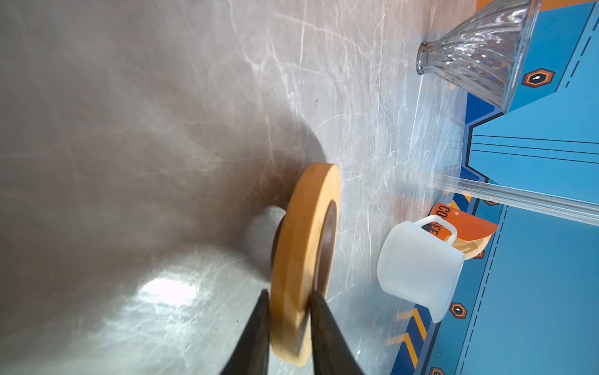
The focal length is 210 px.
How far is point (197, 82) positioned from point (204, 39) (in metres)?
0.015

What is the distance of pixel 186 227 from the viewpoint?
9.3 centimetres

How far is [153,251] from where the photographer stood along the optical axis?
0.085m

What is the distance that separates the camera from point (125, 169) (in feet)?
0.239

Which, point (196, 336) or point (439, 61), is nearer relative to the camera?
point (196, 336)

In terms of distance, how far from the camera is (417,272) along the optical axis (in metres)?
0.262

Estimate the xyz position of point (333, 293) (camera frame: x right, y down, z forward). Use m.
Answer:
(0.044, 0.107, 0.218)

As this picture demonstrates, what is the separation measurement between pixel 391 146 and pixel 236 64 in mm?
202

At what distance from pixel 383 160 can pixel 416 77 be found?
104 millimetres

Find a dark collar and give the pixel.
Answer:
(326,250)

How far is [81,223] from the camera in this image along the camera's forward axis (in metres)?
0.068

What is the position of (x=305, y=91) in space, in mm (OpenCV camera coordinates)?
(8, -51, 125)

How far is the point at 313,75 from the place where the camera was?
0.415 ft

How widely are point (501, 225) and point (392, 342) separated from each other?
56.7 centimetres

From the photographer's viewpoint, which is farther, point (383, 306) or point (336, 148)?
point (383, 306)

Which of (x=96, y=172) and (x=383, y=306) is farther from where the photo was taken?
(x=383, y=306)

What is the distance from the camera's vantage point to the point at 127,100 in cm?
6.9

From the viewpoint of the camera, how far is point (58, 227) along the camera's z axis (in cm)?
6.4
